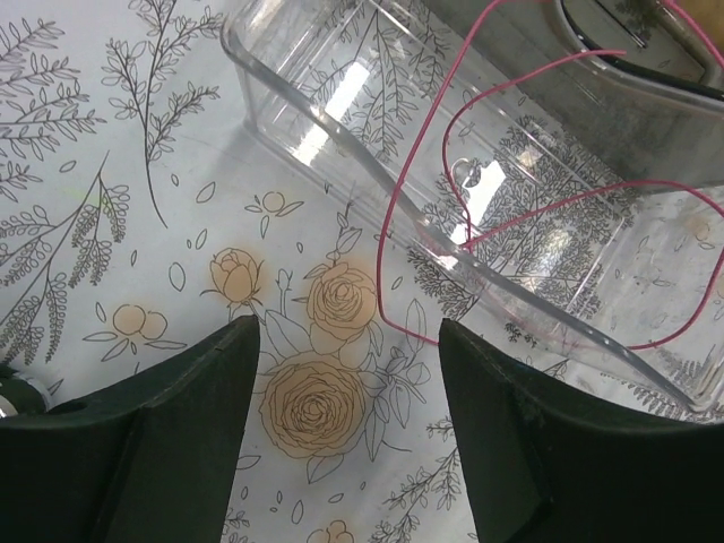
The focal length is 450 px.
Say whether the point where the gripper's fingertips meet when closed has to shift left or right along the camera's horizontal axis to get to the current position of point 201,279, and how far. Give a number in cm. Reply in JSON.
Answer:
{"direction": "left", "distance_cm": 5.2}

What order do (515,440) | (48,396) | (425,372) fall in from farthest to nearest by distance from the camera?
(425,372) → (48,396) → (515,440)

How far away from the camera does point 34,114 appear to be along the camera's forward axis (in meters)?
0.14

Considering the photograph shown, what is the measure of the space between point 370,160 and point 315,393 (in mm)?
90

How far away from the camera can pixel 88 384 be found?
14.9 centimetres

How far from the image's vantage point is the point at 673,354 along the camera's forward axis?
199 mm

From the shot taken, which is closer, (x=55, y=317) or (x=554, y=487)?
(x=554, y=487)

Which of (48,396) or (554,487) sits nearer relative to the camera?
(554,487)

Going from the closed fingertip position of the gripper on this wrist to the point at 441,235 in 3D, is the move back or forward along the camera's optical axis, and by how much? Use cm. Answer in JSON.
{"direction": "forward", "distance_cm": 2.5}

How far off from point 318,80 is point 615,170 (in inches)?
5.19

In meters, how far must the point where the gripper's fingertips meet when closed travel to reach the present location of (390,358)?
0.03

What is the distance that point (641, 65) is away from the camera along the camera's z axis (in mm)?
192

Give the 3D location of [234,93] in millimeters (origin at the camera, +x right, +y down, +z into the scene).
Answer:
(-42, -65, 157)

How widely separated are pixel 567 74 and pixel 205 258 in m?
0.15

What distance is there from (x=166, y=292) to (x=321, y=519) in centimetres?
10.2

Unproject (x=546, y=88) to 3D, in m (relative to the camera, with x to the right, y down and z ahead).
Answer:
(0.078, -0.075, 0.177)

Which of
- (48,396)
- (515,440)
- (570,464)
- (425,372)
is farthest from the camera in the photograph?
(425,372)

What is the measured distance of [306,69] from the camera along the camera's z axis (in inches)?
6.35

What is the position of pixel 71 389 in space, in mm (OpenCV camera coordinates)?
(-95, 38, 148)

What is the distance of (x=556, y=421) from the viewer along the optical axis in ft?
0.22

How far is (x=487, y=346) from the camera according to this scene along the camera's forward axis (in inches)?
4.51

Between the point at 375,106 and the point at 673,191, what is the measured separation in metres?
0.13

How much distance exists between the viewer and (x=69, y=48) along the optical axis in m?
0.14

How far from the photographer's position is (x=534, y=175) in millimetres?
182

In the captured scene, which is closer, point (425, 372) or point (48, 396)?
point (48, 396)

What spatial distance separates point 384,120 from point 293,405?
112 millimetres

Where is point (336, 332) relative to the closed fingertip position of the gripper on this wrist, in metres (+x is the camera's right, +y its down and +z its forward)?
(-0.005, 0.003, 0.017)
